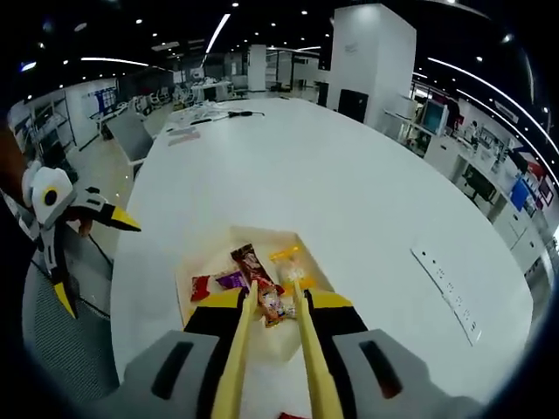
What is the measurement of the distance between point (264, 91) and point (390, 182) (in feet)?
20.442

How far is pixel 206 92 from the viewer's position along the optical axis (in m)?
4.213

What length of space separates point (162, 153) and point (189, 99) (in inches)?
225.33

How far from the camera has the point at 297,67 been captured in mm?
4790

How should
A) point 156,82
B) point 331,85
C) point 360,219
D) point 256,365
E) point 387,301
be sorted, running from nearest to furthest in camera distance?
1. point 256,365
2. point 387,301
3. point 360,219
4. point 331,85
5. point 156,82

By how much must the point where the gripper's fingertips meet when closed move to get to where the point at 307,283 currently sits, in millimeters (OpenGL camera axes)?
(31, -47, -114)

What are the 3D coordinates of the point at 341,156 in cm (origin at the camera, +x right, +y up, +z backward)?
(21.9, 18.2, -58.4)

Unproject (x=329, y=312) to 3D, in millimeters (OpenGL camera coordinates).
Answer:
(24, -47, -74)

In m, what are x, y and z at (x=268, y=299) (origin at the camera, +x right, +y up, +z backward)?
(-0.011, -0.115, -0.216)

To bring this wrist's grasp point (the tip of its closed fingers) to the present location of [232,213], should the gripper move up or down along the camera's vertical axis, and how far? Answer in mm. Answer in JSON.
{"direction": "up", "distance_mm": 49}

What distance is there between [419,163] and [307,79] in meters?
6.082

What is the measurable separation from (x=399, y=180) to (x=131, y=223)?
0.687 meters

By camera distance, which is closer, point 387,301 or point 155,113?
point 387,301

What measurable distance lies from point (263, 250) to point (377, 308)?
207 millimetres

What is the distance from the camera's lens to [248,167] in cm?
50.1

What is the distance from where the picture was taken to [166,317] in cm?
20.0

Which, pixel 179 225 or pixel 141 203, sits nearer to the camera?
pixel 179 225

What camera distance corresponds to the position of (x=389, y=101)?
2.067 metres

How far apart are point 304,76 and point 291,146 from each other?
20.326ft

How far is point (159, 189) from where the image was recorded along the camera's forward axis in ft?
1.370

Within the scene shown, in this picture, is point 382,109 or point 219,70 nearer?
point 382,109

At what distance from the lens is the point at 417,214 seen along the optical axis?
0.385 meters

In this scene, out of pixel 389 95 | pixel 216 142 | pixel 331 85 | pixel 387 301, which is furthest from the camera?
pixel 331 85

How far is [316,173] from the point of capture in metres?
0.491

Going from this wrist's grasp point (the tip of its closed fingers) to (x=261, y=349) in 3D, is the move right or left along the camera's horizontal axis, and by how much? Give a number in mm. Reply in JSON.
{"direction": "left", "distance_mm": 30}

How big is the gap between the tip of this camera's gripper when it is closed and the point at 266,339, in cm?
12.9

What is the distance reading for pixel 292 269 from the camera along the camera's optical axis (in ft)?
0.821
